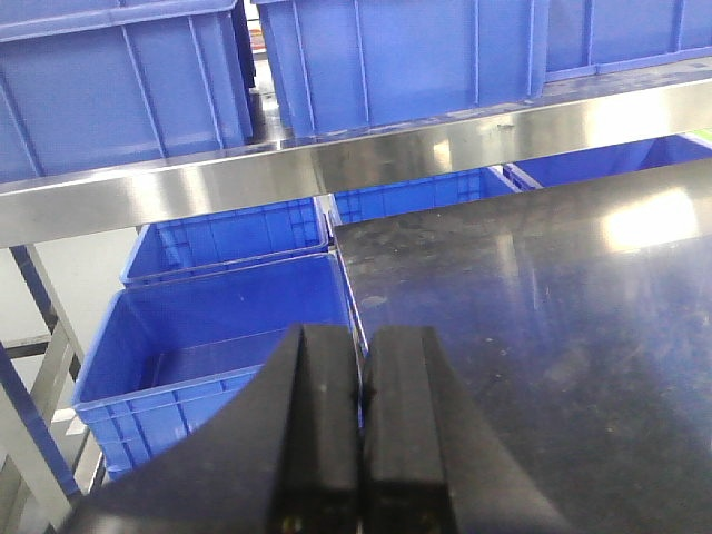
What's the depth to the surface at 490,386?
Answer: Close to 38.2 cm.
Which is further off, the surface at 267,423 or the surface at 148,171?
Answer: Looks like the surface at 148,171.
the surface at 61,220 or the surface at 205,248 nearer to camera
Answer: The surface at 61,220 is nearer the lens.
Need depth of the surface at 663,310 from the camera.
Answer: The depth is 43.0 cm.
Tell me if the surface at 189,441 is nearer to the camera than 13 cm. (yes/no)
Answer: yes
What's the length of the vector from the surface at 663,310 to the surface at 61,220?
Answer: It comes to 57.6 cm.
